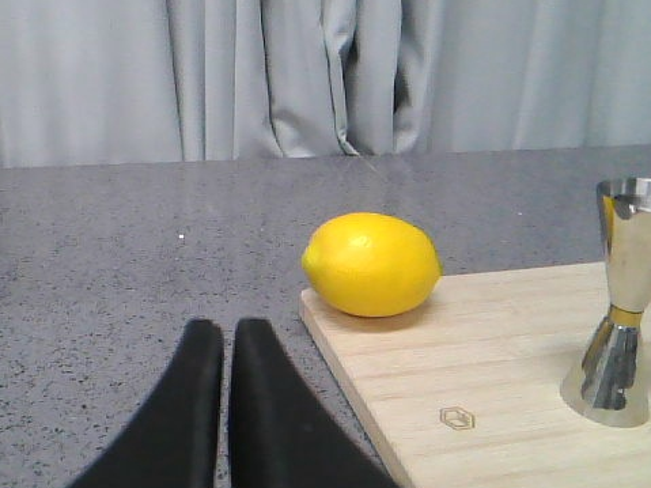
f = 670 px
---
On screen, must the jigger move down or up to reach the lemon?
up

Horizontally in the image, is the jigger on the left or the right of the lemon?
right

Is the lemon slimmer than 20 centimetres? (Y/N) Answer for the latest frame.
Y

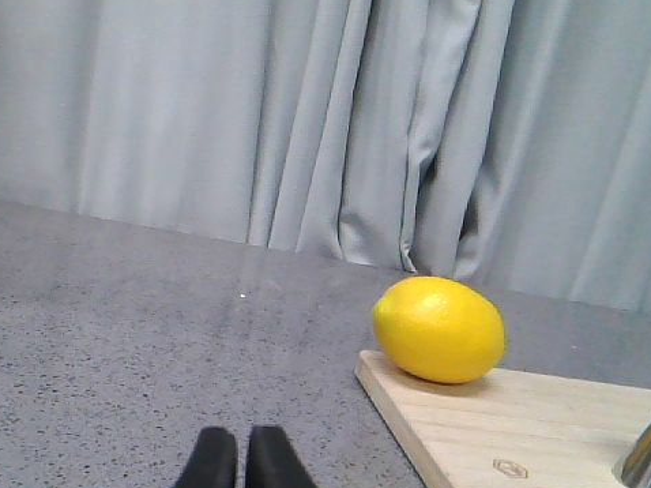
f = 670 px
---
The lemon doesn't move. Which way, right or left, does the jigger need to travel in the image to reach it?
left

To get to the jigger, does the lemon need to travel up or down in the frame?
down

